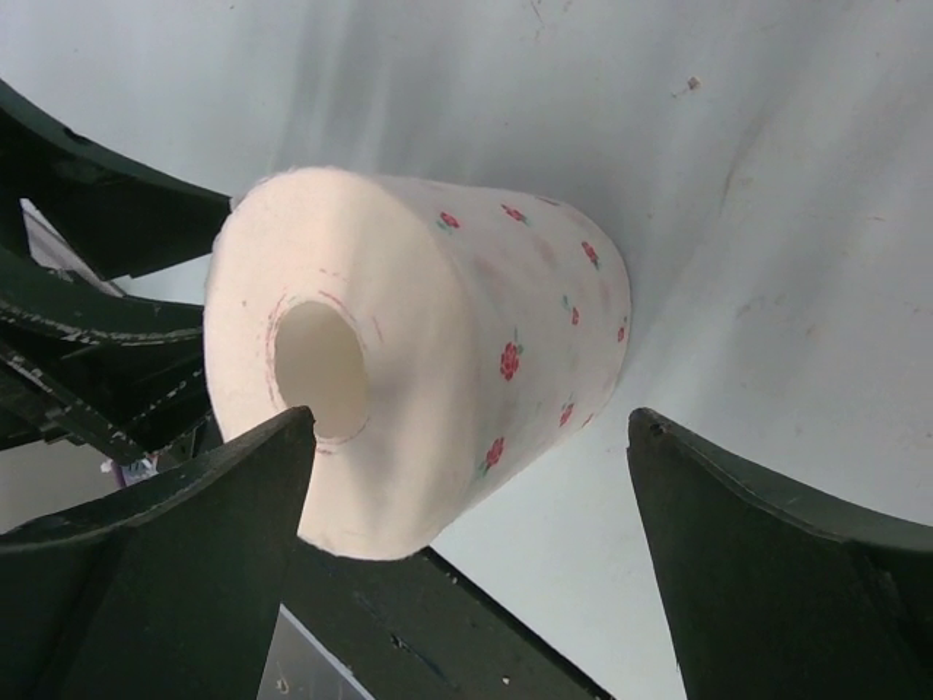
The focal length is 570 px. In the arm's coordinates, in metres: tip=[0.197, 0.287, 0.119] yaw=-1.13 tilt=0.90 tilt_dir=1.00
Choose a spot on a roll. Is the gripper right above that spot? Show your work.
Roll: pixel (445, 321)
Going straight down, the gripper lands at: (468, 418)
Error right in the image ≈ 0.004 m
Error up in the image ≈ 0.027 m
Image right, in the arm's axes = (cos(yaw), sin(yaw)) = (cos(-1.13), sin(-1.13)) = (0.427, -0.904)
Image up, in the arm's axes = (-sin(yaw), cos(yaw)) = (0.904, 0.427)
Move = error right · image right + error up · image up = 0.004 · (0.427, -0.904) + 0.027 · (0.904, 0.427) = (0.026, 0.008) m
New position = tip + move = (0.197, 0.287) + (0.026, 0.008) = (0.223, 0.295) m
Distance to move = √(0.026² + 0.008²) = 0.027 m
Lined up (within 0.02 m)? 0.027 ≥ 0.02, so no
